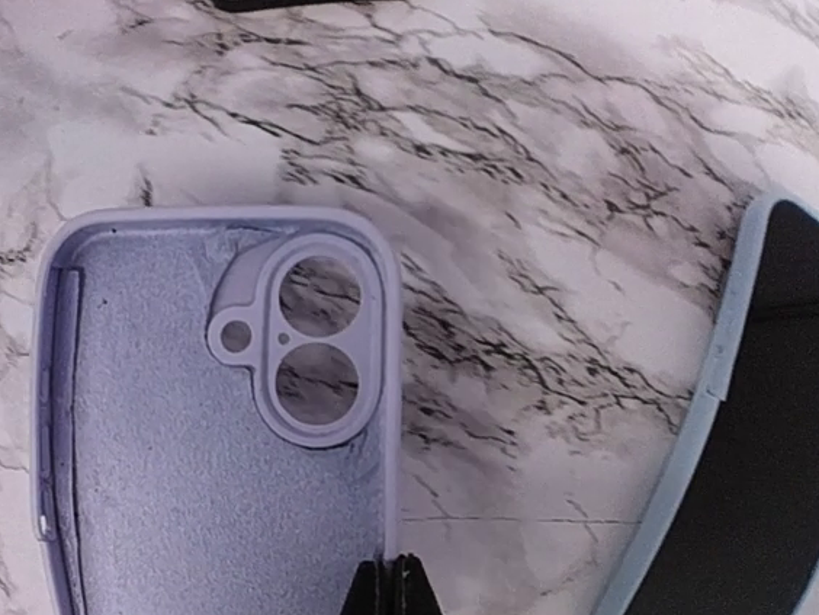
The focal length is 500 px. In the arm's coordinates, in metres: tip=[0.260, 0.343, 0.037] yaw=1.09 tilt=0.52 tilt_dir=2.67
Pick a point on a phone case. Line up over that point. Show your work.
Phone case: pixel (209, 516)
Spot straight below the gripper: (388, 538)
Gap right in the image ≈ -0.040 m
Gap up in the image ≈ 0.010 m
Image right, in the arm's axes = (cos(yaw), sin(yaw)) = (cos(1.09), sin(1.09)) = (0.462, 0.887)
Image up, in the arm's axes = (-sin(yaw), cos(yaw)) = (-0.887, 0.462)
Move = gap right · image right + gap up · image up = -0.040 · (0.462, 0.887) + 0.010 · (-0.887, 0.462) = (-0.027, -0.031) m
New position = tip + move = (0.260, 0.343) + (-0.027, -0.031) = (0.233, 0.312) m
Length of the move = √((-0.027)² + (-0.031)²) = 0.041 m
Lined up already (within 0.02 m)? 0.041 ≥ 0.02, so no
